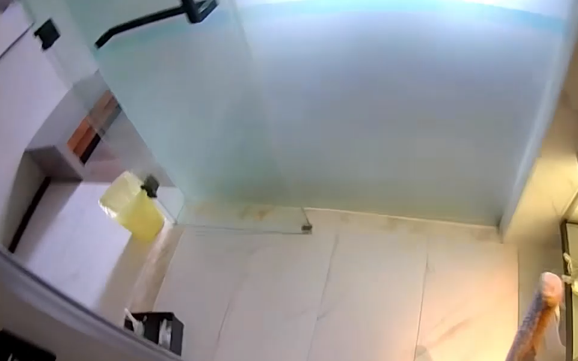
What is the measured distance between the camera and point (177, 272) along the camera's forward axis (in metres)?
1.637

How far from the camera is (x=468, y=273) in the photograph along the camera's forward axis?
130.7 cm

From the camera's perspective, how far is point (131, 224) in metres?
1.710

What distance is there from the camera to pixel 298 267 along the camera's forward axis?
1541mm

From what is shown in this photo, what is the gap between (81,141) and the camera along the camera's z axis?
2.379 metres

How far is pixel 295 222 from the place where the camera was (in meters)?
1.653

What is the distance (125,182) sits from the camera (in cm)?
163.5

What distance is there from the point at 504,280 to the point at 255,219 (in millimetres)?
1120

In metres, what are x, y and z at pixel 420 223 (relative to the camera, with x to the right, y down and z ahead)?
(0.557, 0.179, 1.501)

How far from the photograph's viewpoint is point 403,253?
1450 millimetres

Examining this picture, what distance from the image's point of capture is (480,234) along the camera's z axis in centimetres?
137.2

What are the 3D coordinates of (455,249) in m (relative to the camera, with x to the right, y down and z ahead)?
(0.671, 0.269, 1.369)

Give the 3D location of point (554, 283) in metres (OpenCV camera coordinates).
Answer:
(0.398, 0.145, 0.438)
